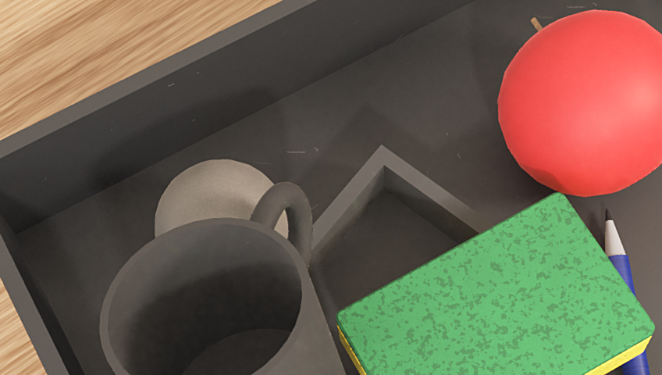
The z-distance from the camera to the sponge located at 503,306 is 50.2 cm.
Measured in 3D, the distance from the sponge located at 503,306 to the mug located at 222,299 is 10.9 cm.
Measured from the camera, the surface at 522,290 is 50.4 cm away.
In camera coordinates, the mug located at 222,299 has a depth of 50.7 cm.
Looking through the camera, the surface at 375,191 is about 57.2 cm away.
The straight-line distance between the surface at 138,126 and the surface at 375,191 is 10.7 cm.
